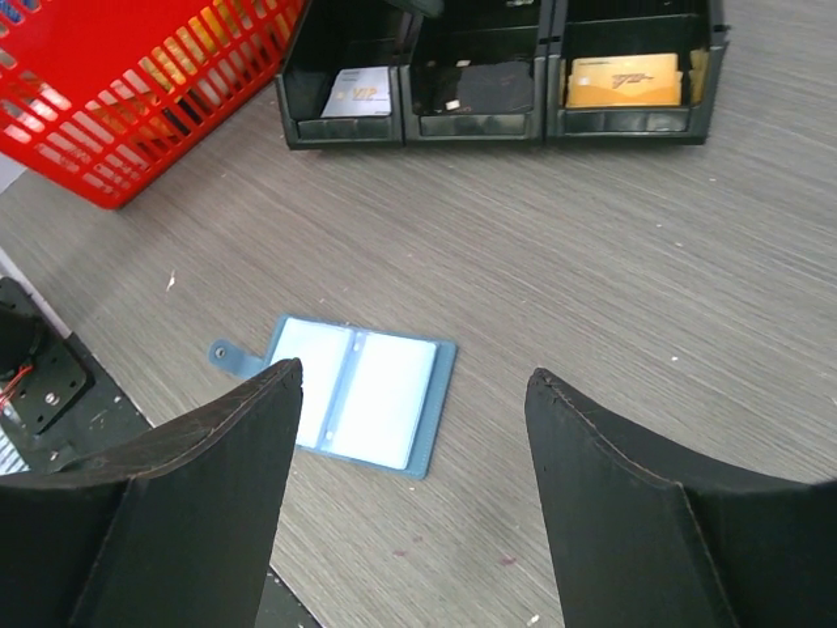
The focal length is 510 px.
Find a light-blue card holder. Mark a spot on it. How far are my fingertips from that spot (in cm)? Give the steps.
Where the fingertips would meet: at (410, 375), depth: about 14.9 cm
Light-blue card holder: at (373, 385), depth: about 38.8 cm
Forward = object depth - fingertip depth = 38.8 - 14.9 = 23.9 cm
Right of the fingertips: about -3.3 cm
Down from the fingertips: about 3.6 cm
Total distance = sqrt(forward^2 + right^2 + down^2) = sqrt(23.9^2 + (-3.3)^2 + 3.6^2) = 24.4 cm
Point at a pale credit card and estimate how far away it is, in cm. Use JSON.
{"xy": [361, 88], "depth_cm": 51.7}
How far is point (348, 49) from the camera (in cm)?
55.5
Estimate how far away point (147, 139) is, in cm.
52.1
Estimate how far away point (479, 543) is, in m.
0.335
